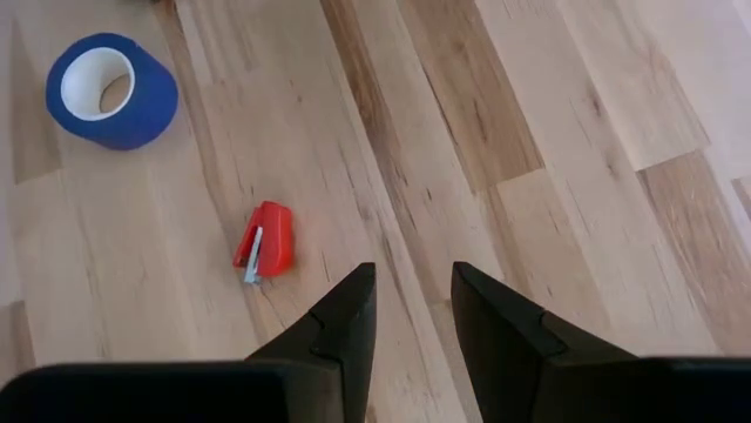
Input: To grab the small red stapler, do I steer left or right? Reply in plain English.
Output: Left!
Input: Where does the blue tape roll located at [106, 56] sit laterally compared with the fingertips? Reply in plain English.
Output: Estimate: 171 mm left.
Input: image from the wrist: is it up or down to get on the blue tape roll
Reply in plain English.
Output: Move up in the image.
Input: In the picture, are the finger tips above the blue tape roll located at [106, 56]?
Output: No.
